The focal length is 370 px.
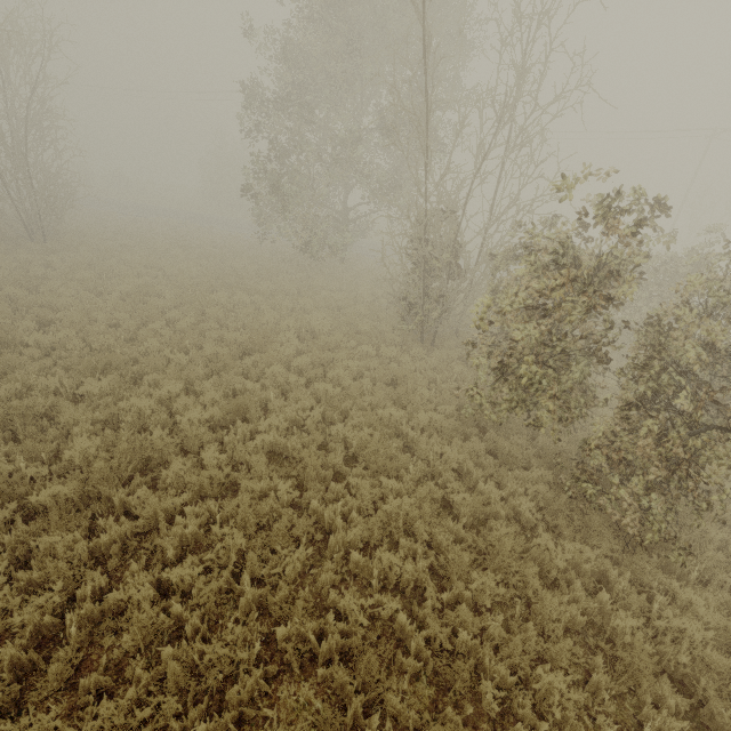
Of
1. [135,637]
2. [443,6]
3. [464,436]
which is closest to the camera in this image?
[135,637]

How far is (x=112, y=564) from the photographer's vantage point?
4855 mm

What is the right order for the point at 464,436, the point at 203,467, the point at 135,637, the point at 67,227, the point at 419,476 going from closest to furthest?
the point at 135,637 → the point at 203,467 → the point at 419,476 → the point at 464,436 → the point at 67,227

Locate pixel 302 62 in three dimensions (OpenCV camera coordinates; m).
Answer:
(-2.73, -13.07, 15.75)

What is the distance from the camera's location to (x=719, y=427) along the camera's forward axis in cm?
462

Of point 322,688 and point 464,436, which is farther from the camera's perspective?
point 464,436

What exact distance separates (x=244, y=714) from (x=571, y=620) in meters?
4.13

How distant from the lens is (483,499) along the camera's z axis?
20.7 ft

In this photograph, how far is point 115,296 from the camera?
13.0 m

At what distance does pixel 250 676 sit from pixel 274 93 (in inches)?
815

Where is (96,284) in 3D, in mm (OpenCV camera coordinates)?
(-9958, -2981, 13531)

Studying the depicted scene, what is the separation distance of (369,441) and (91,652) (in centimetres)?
474

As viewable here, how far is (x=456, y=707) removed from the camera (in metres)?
4.01

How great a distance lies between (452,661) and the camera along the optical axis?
4.40 metres

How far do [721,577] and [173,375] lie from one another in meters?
10.5

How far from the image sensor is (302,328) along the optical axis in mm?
12312

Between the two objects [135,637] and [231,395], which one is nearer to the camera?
[135,637]

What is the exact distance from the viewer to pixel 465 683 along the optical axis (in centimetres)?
393

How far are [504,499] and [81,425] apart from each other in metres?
8.12

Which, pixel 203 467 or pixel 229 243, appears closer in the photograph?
pixel 203 467

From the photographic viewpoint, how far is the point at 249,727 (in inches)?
144

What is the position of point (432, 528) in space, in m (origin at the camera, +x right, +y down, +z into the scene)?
(1.04, 2.53, 5.68)
